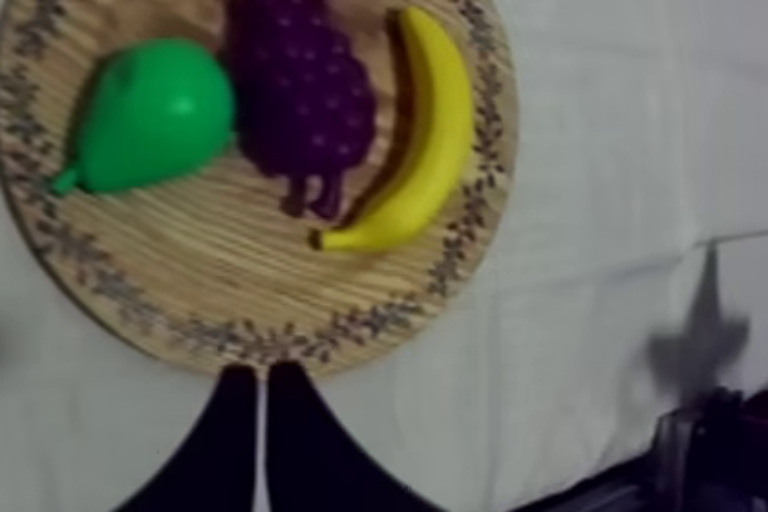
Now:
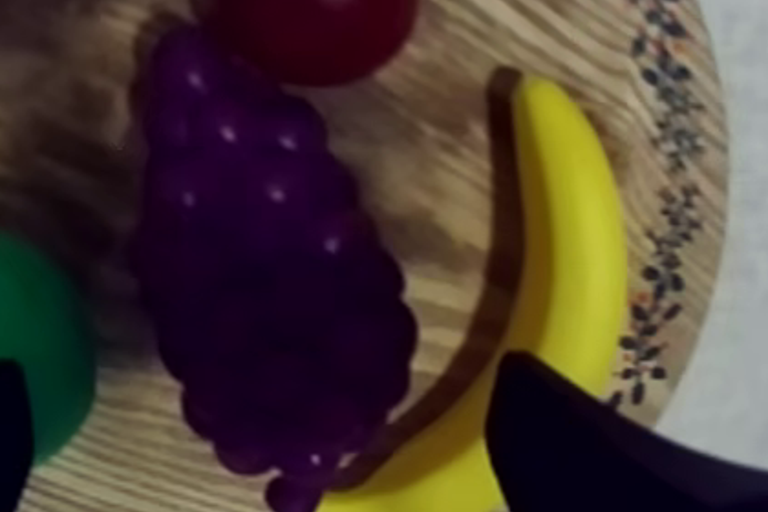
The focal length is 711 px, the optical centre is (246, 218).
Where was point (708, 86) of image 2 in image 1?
[493, 17]
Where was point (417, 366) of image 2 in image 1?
[370, 159]
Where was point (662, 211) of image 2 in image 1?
[480, 77]
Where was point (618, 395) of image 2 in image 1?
[480, 181]
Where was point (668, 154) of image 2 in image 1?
[477, 48]
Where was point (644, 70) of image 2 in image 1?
[460, 9]
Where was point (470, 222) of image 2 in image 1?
[384, 82]
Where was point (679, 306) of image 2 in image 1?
[501, 129]
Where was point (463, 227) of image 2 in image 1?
[381, 84]
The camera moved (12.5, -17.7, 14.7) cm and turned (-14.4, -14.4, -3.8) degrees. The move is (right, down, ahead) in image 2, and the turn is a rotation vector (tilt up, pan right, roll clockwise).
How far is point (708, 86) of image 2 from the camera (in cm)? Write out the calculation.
In image 1: (493, 17)
Lens distortion: too large to triangulate
Depth ≈ 19.6 cm
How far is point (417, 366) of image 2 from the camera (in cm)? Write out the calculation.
In image 1: (370, 159)
Lens distortion: small
Without the rotation = (370, 159) rotated by (14.4, 14.4, 3.8) degrees = (592, -27)
Parallax in y = -27 - 366 = -393 px
Pixels from centre = -27 - 218 = -245 px
Depth = (focal length * move down - pixels from centre * move ahead) / parallax = (711 * (-17.7) - (-245) * 14.7) / (-393) = (-12584.7 - (-3601.5)) / (-393) = -8983.2 / (-393) = 22.9 cm
